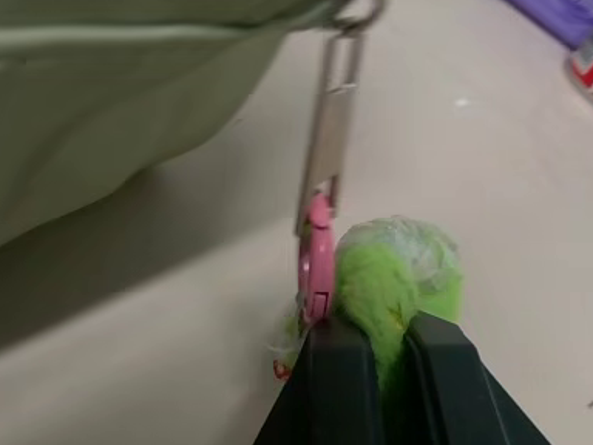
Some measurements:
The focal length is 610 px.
Operator: Say the depth of the green plush keychain at (397, 274). Report lengths in m. Return JSON.
Robot: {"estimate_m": 0.089}
Operator: I'm trying to figure out if point (414, 334) or point (104, 291) is closer to the camera. Which? Return JSON.
Robot: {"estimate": "point (414, 334)"}
Operator: So is point (104, 277) further from the camera than 0.2 m, would you say? Return JSON.
Robot: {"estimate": false}
Operator: Can you tell how far point (223, 2) is from the camera? Report lengths in m. Return JSON.
Robot: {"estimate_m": 0.077}
Operator: What distance separates point (406, 404) from the camera? Report lengths in m. Return JSON.
Robot: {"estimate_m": 0.078}
Operator: What's the depth to point (135, 322)? Report lengths in m. Return JSON.
Robot: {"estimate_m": 0.127}
